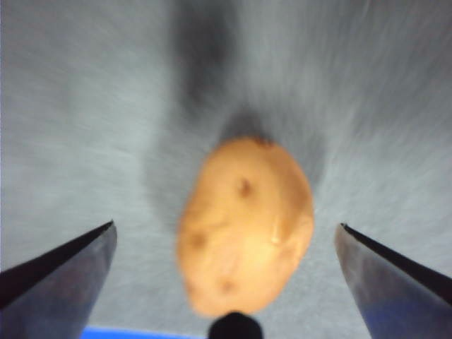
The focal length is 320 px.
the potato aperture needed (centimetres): 6.6
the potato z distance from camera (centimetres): 14.7
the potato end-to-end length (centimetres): 9.5
